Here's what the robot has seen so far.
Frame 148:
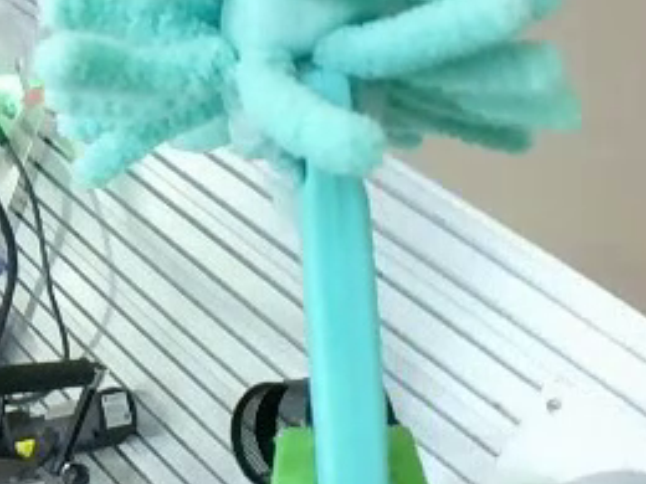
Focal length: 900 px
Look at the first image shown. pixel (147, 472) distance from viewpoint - 80.4 centimeters.
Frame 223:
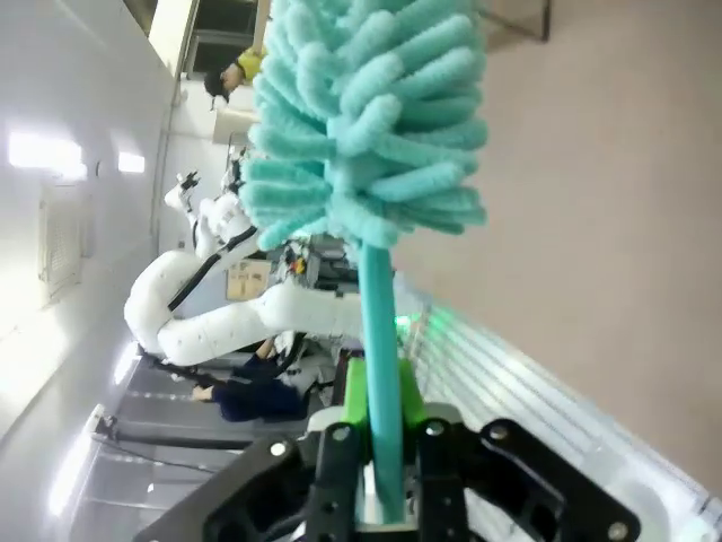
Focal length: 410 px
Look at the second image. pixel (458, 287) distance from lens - 58.8 centimeters.
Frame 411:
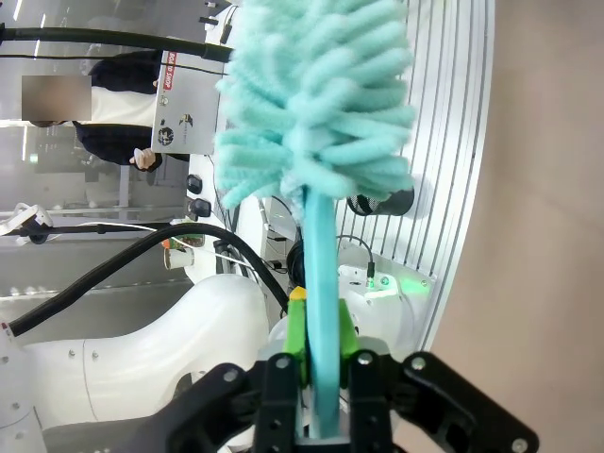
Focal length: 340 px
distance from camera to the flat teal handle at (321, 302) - 10.7 centimeters.
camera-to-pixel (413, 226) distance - 58.8 centimeters.
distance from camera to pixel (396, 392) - 9.7 centimeters.
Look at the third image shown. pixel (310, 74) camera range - 9.4 centimeters.
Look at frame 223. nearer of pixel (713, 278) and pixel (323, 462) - Pixel (323, 462).
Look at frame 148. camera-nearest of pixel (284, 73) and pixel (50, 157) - Pixel (284, 73).
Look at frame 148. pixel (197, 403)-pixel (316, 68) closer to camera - Pixel (316, 68).
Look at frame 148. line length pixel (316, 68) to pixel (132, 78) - 2.4 centimeters.
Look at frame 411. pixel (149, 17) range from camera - 197.4 centimeters.
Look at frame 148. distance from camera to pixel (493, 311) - 62.1 centimeters.
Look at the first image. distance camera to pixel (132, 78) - 11.5 centimeters.
